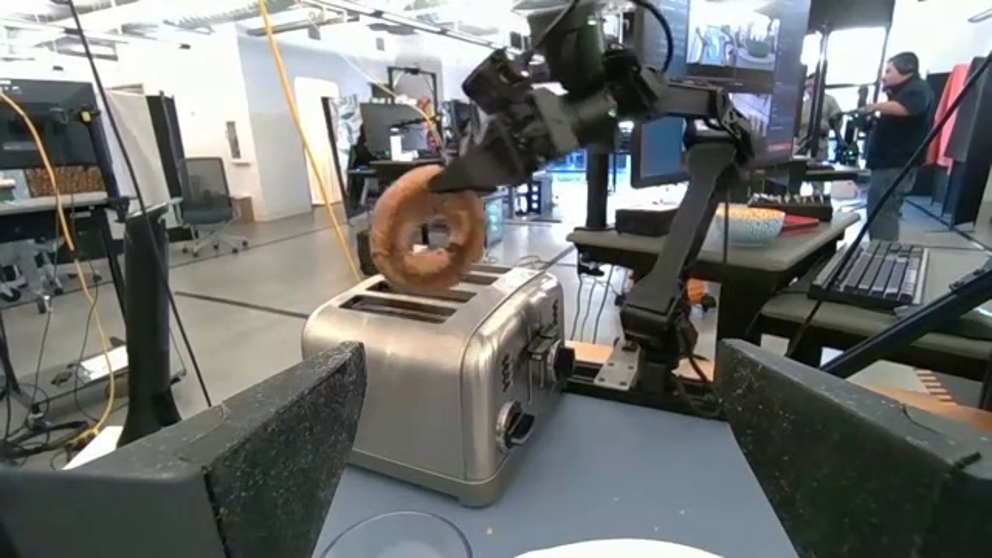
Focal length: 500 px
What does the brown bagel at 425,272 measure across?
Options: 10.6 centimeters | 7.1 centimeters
10.6 centimeters
